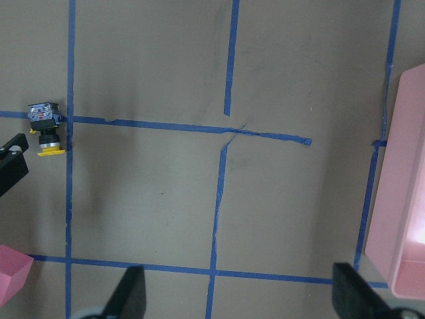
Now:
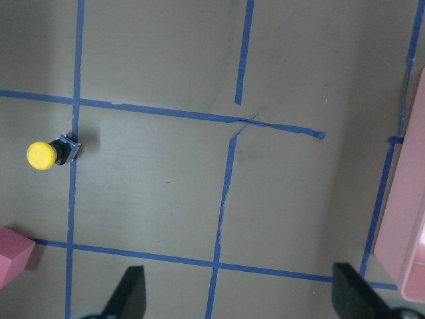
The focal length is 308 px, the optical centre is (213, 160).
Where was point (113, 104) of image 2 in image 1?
[106, 120]
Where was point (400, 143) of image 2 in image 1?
[384, 146]
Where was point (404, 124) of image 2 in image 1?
[387, 128]
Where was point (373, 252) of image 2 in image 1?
[364, 252]
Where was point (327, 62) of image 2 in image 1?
[309, 72]
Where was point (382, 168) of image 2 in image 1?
[368, 170]
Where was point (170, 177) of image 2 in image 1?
[164, 189]
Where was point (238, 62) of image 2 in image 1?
[225, 75]
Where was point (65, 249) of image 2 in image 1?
[63, 264]
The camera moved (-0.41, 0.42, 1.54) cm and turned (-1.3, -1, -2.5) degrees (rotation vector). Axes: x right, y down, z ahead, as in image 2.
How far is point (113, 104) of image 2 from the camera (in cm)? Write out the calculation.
Match in image 1: (106, 120)
Lens distortion: small
With the camera's turn undone = (106, 120) rotated by (1.3, 1, 2.5) degrees = (114, 109)
Shift in y = 109 − 104 = 5 px, too small to triangulate
Depth ≈ 46.7 cm
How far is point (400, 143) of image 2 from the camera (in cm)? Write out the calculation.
Match in image 1: (384, 146)
Lens distortion: small
With the camera's turn undone = (384, 146) rotated by (1.3, 1, 2.5) degrees = (392, 146)
Shift in x = 392 − 400 = -8 px, too small to triangulate
Depth ≈ 46.2 cm
